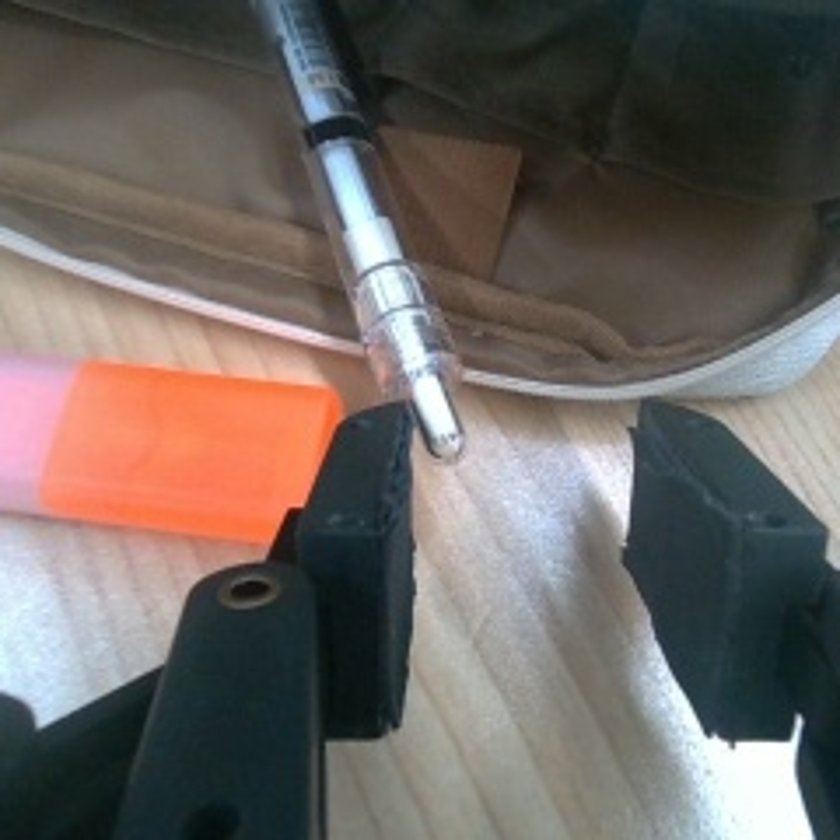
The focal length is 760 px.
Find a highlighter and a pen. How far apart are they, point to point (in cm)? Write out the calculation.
Highlighter: at (96, 442), depth ≈ 11.3 cm
Pen: at (404, 330), depth ≈ 9.5 cm
Offset in the image plane ≈ 4.9 cm
Depth offset = 11.3 - 9.5 = 1.8 cm
Total distance = sqrt(offset in the image plane^2 + depth offset^2) = sqrt(4.9^2 + 1.8^2) = 5.2 cm
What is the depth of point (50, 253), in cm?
12.9
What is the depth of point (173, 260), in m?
0.130
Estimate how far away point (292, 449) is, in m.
0.112
